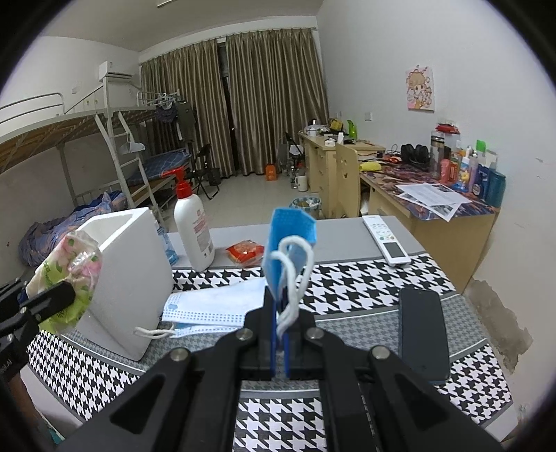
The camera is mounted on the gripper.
1. between the spot at pixel (227, 368) and the spot at pixel (290, 281) which is further from camera
spot at pixel (290, 281)
2. The spot at pixel (234, 163) — depth? (Unit: centimetres)
388.3
3. Okay, the spot at pixel (367, 223) versus the spot at pixel (345, 159): which one's closer to the camera?
spot at pixel (367, 223)
